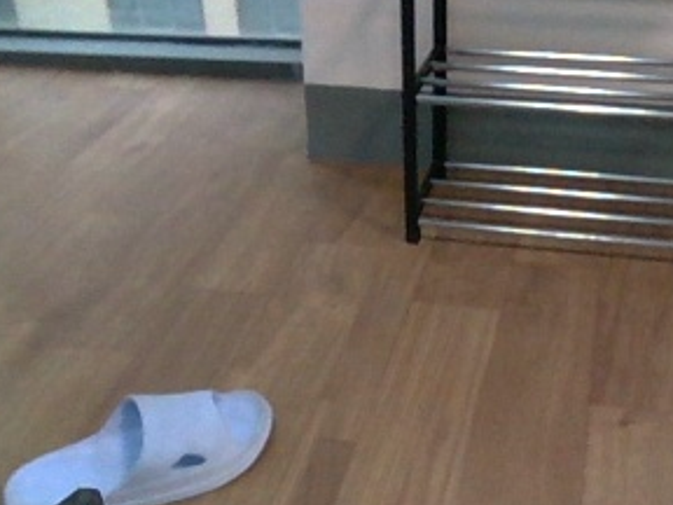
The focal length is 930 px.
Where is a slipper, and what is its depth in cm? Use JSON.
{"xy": [167, 445], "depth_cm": 82.7}
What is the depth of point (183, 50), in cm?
177.2
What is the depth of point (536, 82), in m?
1.295
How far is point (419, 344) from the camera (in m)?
1.010
